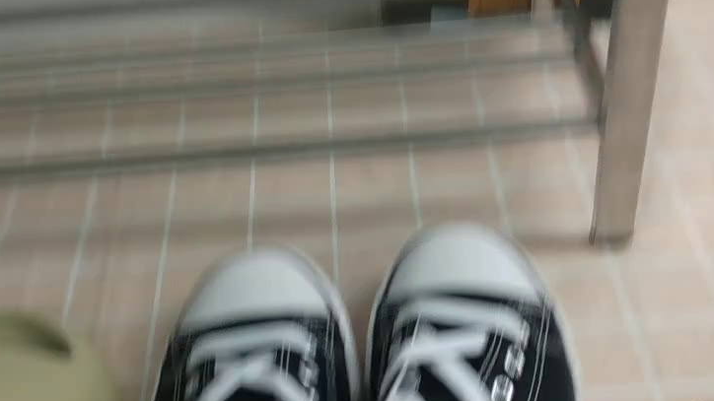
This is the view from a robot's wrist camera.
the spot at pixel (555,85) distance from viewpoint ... 60.5 centimetres
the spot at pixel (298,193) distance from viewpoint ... 55.7 centimetres
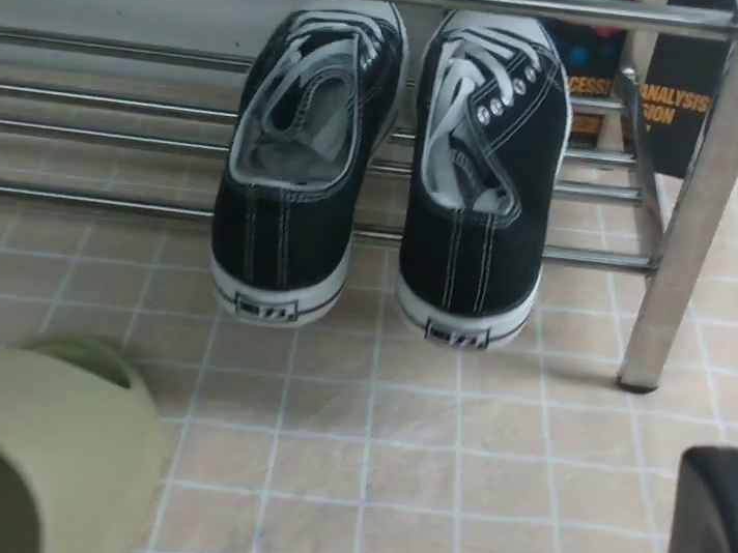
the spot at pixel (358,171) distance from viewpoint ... 44.2 centimetres
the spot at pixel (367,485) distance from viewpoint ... 47.2 centimetres
